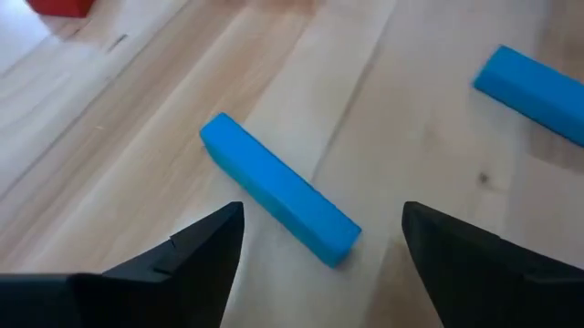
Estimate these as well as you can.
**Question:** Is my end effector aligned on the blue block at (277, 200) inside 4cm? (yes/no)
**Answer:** yes

